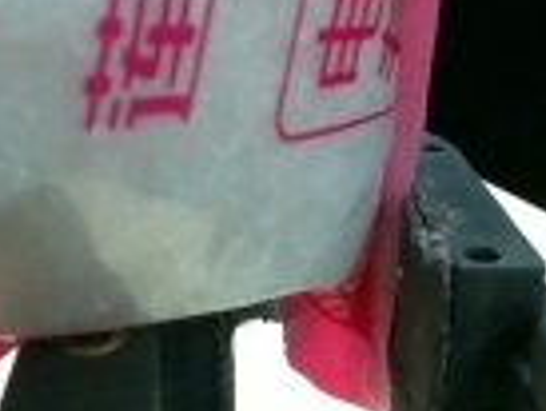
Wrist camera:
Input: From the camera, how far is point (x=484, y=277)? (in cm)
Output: 7.5
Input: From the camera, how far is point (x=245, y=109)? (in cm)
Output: 6.7
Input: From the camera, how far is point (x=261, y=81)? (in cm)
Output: 6.7
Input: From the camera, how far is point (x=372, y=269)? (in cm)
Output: 8.9
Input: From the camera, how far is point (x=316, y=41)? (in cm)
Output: 6.8
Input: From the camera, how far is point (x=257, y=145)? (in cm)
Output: 7.0
